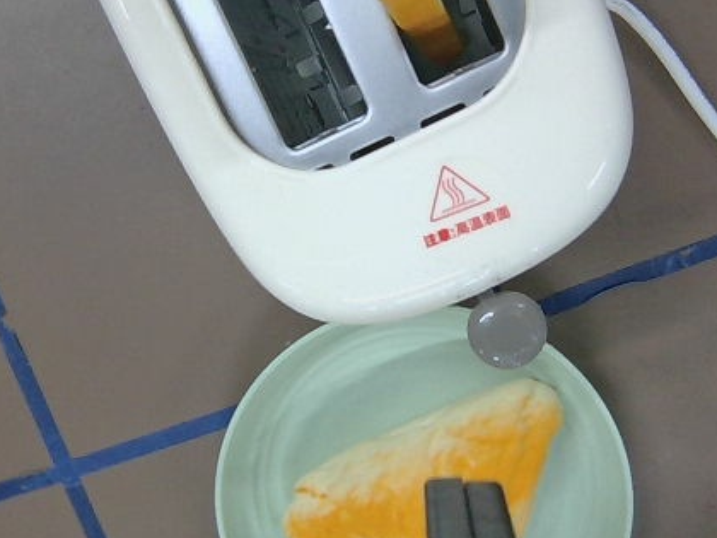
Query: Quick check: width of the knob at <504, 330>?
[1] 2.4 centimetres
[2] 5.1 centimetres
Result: 1
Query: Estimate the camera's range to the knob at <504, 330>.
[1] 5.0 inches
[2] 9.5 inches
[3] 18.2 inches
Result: 2
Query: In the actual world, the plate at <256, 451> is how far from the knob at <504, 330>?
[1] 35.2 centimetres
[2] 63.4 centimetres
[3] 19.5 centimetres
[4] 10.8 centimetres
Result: 3
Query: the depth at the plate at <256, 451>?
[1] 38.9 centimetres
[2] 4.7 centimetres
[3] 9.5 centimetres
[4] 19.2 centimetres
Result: 1
